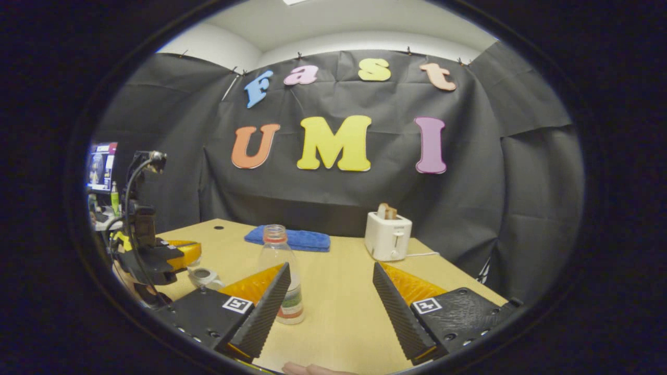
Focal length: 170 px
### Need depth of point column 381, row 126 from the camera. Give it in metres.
~0.722 m

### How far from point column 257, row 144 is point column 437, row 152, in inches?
~37.6 in

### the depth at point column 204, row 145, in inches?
~36.8 in

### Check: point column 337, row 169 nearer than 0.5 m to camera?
No

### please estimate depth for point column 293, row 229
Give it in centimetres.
~82.8 cm

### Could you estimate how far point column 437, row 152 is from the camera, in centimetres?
~61.4 cm

